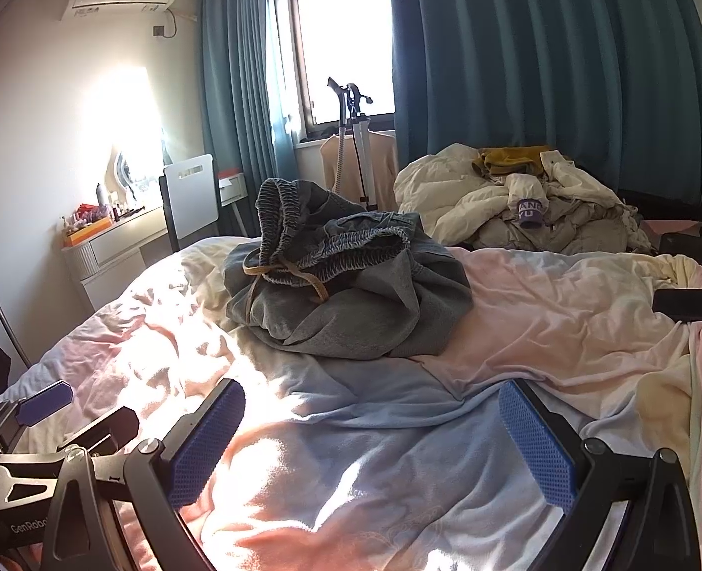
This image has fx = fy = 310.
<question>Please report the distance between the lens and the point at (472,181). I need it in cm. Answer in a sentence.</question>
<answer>Along the camera's viewing axis, the point at (472,181) is 101.9cm out.</answer>
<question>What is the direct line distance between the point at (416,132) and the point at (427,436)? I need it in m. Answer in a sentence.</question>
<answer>A straight line from the point at (416,132) to the point at (427,436) would be 1.368m long.</answer>
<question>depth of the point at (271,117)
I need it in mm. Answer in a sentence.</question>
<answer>The z-distance from the camera to the point at (271,117) is 1512mm.</answer>
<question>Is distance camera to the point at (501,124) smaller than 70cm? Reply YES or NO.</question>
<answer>NO</answer>
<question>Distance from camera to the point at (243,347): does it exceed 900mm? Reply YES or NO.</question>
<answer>NO</answer>
